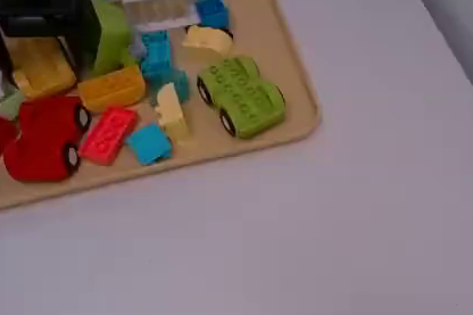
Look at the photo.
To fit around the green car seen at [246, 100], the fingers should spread 5.8 cm.
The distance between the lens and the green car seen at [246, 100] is 43.4 cm.
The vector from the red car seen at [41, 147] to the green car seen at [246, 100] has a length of 19.7 cm.
